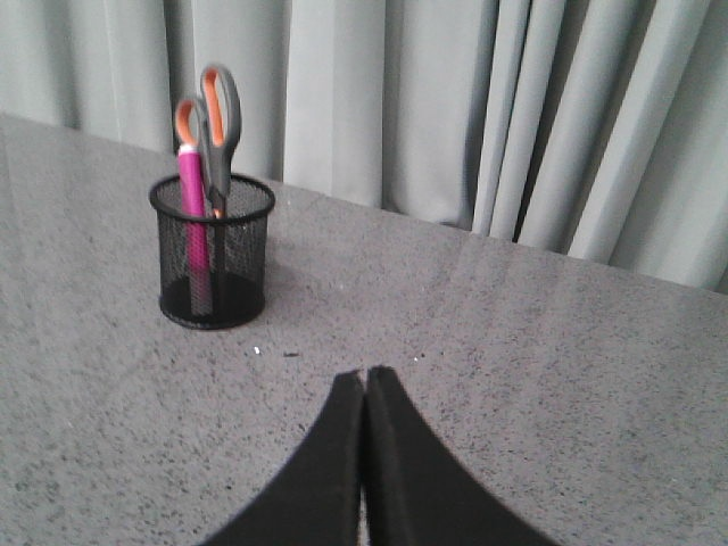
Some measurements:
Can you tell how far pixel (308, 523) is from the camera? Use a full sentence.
The range from the camera to pixel (308, 523) is 6.4 centimetres.

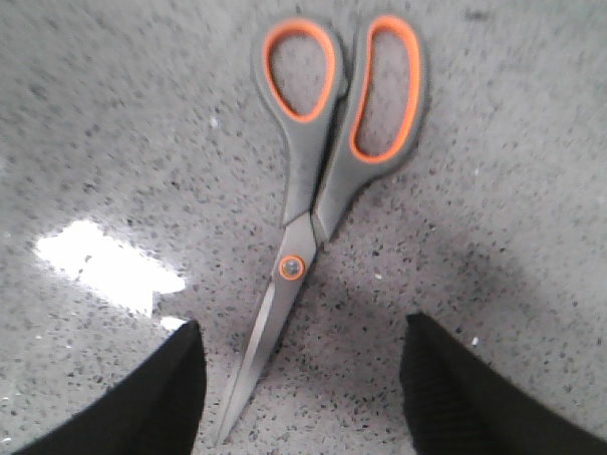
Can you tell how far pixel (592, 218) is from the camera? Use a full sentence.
The range from the camera to pixel (592, 218) is 23.3 centimetres.

